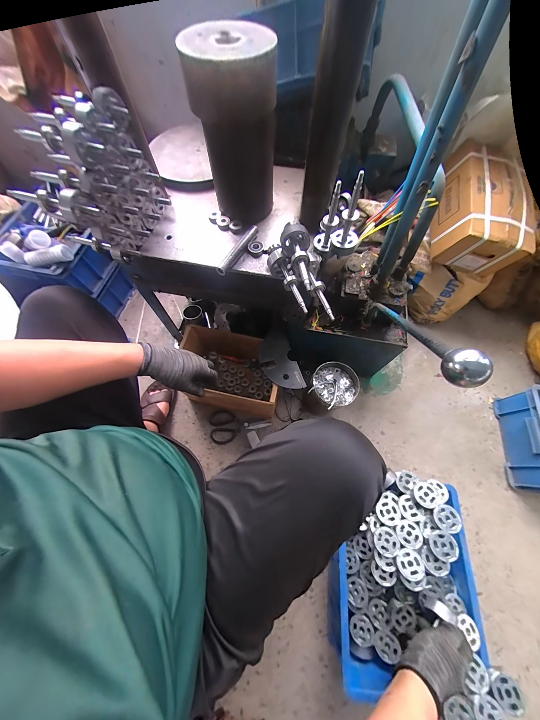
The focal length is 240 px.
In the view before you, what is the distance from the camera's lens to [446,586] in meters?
0.562

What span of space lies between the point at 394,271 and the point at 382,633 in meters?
0.837

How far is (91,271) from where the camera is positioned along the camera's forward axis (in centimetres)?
84.3

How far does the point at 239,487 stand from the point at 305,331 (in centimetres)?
44.4

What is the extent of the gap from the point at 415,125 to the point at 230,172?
47.6 centimetres

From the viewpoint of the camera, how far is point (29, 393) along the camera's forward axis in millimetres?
346

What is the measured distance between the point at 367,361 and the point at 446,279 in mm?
424

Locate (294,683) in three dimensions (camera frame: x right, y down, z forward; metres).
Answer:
(0.060, 0.800, 0.588)

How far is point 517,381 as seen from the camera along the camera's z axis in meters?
0.910

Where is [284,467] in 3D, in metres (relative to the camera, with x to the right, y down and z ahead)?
(0.020, 0.141, 0.310)

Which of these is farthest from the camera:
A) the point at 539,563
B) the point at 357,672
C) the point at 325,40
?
the point at 539,563

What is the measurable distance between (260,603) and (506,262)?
1.092 m

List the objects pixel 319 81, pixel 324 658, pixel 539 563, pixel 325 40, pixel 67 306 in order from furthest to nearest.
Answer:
pixel 539 563 → pixel 324 658 → pixel 67 306 → pixel 319 81 → pixel 325 40

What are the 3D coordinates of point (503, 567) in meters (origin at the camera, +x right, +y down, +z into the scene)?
(0.655, 0.582, 0.667)

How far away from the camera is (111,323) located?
0.509 metres

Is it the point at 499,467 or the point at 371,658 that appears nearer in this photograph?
the point at 371,658

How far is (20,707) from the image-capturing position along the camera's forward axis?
0.124m

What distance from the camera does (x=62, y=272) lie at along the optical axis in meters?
0.712

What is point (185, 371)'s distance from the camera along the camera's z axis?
47.4 centimetres

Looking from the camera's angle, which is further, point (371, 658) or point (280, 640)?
point (280, 640)

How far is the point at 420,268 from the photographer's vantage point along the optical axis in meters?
0.872

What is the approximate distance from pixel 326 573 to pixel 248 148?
98.7cm

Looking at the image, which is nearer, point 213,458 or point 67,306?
point 67,306
